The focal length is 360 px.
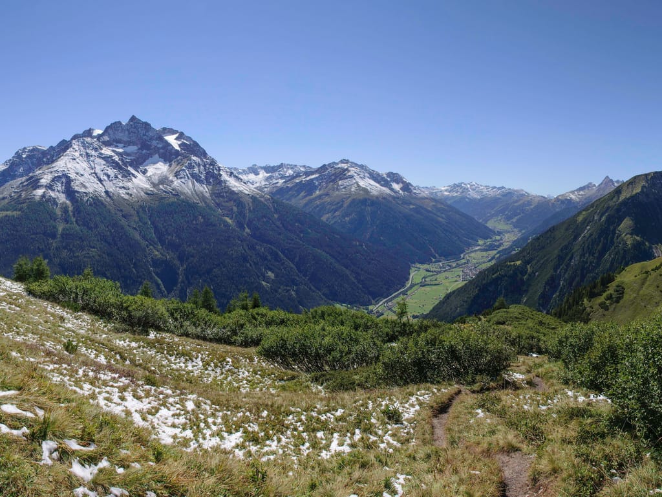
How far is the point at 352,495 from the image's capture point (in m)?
15.8

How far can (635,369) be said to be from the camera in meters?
20.4

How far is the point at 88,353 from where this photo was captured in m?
34.7

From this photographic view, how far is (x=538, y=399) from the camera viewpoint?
29.4 meters

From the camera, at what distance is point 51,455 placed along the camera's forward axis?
11378 millimetres

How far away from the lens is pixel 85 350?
3514cm

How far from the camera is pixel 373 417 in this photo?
27.0 meters

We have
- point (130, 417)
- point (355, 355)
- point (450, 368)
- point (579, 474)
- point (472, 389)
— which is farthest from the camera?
point (355, 355)

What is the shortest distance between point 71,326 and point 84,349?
1606 centimetres

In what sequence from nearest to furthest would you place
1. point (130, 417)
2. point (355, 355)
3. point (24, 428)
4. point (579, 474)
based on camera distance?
point (24, 428) < point (579, 474) < point (130, 417) < point (355, 355)

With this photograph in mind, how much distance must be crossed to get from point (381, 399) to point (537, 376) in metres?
26.5

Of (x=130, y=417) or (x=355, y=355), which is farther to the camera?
(x=355, y=355)

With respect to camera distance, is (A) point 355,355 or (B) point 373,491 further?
(A) point 355,355

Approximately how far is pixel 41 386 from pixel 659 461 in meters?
27.9

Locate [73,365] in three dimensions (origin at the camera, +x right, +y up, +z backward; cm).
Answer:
(-1759, -811, -2618)

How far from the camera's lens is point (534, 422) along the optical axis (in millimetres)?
23280

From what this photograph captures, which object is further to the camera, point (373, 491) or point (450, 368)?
point (450, 368)

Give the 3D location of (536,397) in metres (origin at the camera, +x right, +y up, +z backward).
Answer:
(18.44, -13.23, -30.14)

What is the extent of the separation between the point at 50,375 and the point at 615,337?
47.5m

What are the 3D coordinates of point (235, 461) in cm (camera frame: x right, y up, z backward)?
(-389, -896, -1529)

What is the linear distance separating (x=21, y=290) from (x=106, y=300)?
586 inches

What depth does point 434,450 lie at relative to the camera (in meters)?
20.9

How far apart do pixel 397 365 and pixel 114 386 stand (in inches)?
1273
